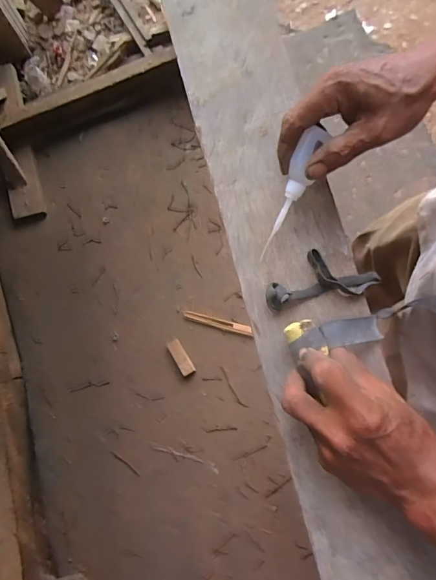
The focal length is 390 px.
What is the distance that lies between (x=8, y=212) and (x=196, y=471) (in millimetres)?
994

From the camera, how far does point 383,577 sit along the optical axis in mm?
347

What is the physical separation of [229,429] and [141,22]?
1394mm

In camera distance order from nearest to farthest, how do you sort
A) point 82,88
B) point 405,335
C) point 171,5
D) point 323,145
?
point 323,145
point 171,5
point 405,335
point 82,88

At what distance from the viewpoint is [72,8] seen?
1380 millimetres

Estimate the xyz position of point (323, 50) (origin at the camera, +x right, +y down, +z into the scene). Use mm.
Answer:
(364, -828, 1346)

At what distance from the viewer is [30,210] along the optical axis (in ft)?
4.125

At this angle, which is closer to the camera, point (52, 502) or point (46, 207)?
point (52, 502)

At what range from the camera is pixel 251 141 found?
412mm

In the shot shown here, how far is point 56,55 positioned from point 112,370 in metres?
1.112

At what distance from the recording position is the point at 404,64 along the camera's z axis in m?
0.310

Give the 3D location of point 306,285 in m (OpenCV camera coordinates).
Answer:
(0.088, -0.004, 0.386)

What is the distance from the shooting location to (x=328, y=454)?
0.308 meters

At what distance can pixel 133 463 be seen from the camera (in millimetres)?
1143

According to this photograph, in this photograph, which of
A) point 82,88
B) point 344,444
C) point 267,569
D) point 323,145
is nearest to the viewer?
point 344,444

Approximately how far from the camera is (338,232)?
0.392 metres

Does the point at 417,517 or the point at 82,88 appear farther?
the point at 82,88

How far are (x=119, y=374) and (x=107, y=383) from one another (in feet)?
0.154

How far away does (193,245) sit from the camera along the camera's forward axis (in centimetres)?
123.7

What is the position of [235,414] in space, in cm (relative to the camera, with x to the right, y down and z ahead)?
(5.1, 36.8, 115.6)

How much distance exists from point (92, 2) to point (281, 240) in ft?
4.958

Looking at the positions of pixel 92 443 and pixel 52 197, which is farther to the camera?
pixel 52 197

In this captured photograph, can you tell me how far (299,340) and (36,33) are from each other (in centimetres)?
158.3
